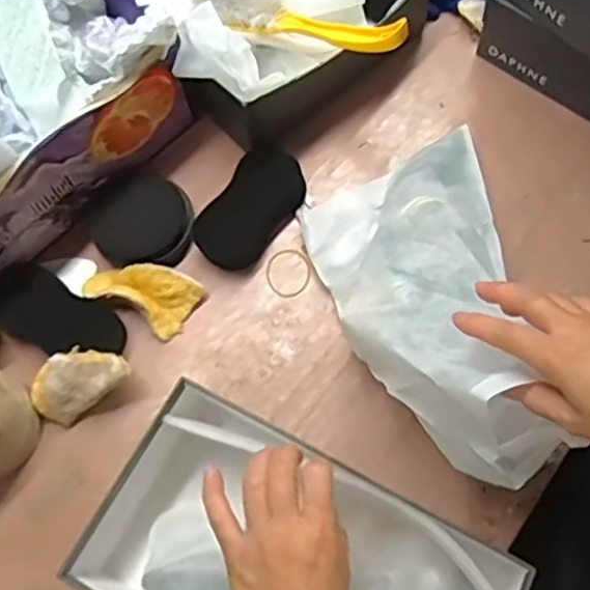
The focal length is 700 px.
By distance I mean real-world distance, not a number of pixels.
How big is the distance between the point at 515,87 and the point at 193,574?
0.557 metres

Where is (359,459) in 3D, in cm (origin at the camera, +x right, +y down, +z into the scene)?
(5.7, 14.2, 61.9)

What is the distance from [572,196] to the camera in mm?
672

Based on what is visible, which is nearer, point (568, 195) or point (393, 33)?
point (393, 33)

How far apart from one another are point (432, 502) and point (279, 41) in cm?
45.9

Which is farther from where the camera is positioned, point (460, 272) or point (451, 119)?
point (451, 119)

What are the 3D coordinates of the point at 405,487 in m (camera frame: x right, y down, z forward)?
(0.096, 0.163, 0.606)

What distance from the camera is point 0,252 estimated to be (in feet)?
2.101

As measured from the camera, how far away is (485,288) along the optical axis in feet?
1.561

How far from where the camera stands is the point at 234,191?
0.693 metres

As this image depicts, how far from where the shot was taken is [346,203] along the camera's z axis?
2.212ft

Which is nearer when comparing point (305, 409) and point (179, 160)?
point (305, 409)

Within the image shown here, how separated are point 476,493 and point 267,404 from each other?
19.4cm

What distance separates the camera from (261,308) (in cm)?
66.4

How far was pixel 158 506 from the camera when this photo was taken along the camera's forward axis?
24.35 inches

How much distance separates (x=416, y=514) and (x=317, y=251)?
0.255 metres

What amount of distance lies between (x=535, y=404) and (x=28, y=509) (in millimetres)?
427

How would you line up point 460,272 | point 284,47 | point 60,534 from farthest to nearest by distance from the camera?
point 284,47 > point 60,534 > point 460,272

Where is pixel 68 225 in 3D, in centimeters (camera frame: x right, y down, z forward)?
(-21.3, -6.8, 68.4)

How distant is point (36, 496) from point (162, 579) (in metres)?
0.152

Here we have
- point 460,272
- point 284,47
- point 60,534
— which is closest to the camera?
point 460,272

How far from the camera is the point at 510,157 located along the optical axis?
694mm

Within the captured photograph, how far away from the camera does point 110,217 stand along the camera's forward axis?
0.675m
